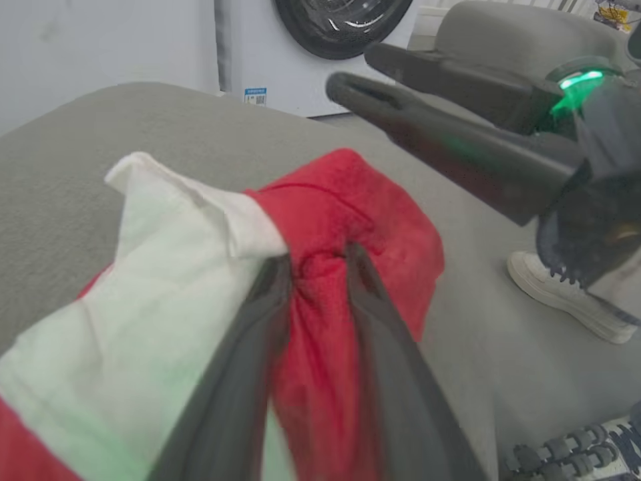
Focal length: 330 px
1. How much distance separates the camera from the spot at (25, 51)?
17.5 inches
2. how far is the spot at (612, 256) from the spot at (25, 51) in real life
26.7 inches
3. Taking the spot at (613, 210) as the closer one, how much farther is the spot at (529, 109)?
1.8 inches
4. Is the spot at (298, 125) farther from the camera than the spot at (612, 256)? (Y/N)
Y
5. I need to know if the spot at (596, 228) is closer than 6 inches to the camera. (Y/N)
Y
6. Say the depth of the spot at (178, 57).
28.4 inches
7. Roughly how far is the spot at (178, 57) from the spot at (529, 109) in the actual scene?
31.4 inches
